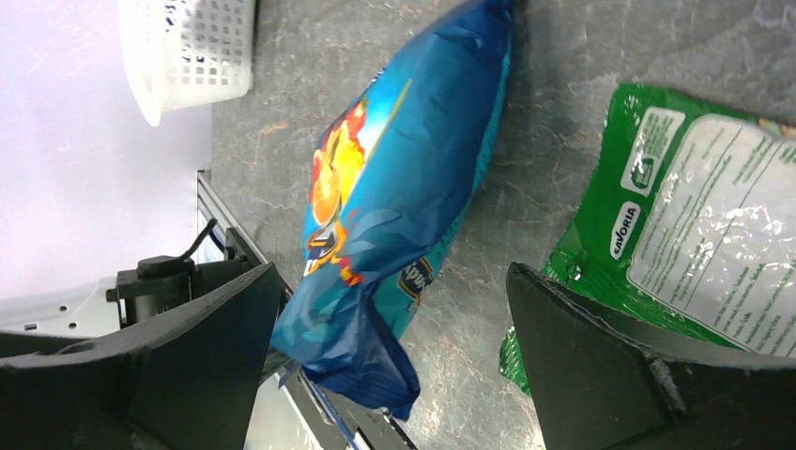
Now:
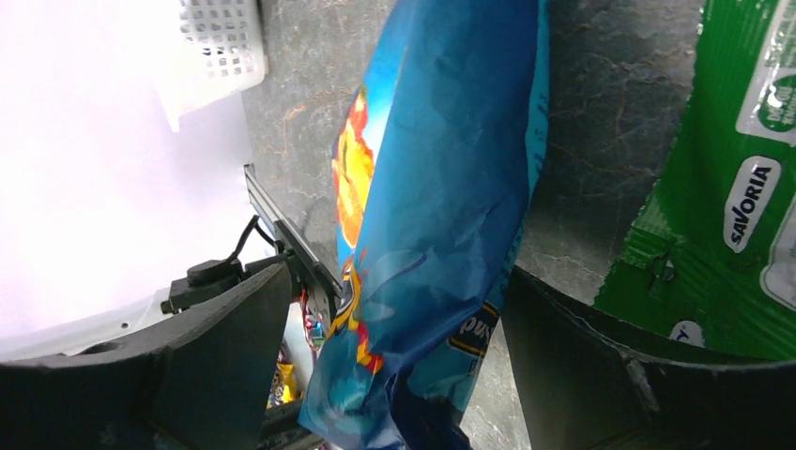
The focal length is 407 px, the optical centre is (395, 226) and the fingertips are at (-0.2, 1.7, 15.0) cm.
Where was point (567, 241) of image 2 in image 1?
[510, 254]
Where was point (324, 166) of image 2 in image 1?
[298, 180]
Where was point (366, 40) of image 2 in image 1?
[364, 81]
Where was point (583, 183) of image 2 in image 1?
[526, 212]
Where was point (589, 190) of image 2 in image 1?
[530, 218]
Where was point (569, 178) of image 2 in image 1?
[517, 208]
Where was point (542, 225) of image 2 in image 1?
[493, 242]
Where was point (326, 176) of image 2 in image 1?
[298, 189]
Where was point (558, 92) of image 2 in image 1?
[517, 147]
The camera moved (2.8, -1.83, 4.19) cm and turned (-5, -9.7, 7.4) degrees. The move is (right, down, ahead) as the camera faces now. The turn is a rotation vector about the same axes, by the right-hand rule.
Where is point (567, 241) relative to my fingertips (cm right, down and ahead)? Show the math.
Match in image 1: (510, 254)
Lens distortion: small
With the camera's turn undone = (510, 254) rotated by (5, 9.7, -7.4) degrees = (589, 198)
Shift in y = 198 - 241 = -43 px
Pixels from centre = 198 - 226 = -28 px
Depth = (focal length * move down - pixels from centre * move ahead) / shift = (407 * (-1.83) - (-28) * 4.19) / (-43) = (-744.81 - (-117.32)) / (-43) = -627.49 / (-43) = 14.6 cm
Right of the camera = (x - centre x) * depth / focal length = (567 - 395) * 14.6 / 407 = 6.2 cm
Down from the camera = (y - centre y) * depth / focal length = (241 - 226) * 14.6 / 407 = 0.5 cm
From the fingertips = (right, down, depth) - fingertips = (6.2, 0.5, 14.6) - (-0.2, 1.7, 15.0) = (6.4, -1.2, -0.4) cm
Is that point where the fingertips would close? no
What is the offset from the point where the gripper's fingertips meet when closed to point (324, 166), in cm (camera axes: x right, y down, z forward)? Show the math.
Match in image 1: (298, 180)
Lens distortion: small
With the camera's turn undone = (298, 180) rotated by (5, 9.7, -7.4) degrees = (360, 154)
Shift in x = 360 - 324 = 36 px
Pixels from centre = 360 - 395 = -35 px
Depth = (focal length * move right - pixels from centre * move ahead) / shift = (407 * 2.8 - (-35) * 4.19) / 36 = (1139.6 - (-146.65)) / 36 = 1286.25 / 36 = 35.7 cm
Right of the camera = (x - centre x) * depth / focal length = (324 - 395) * 35.7 / 407 = -6.2 cm
Down from the camera = (y - centre y) * depth / focal length = (166 - 226) * 35.7 / 407 = -5.3 cm
From the fingertips = (right, down, depth) - fingertips = (-6.2, -5.3, 35.7) - (-0.2, 1.7, 15.0) = (-6.0, -7.0, 20.7) cm
Is that point where the fingertips would close? no
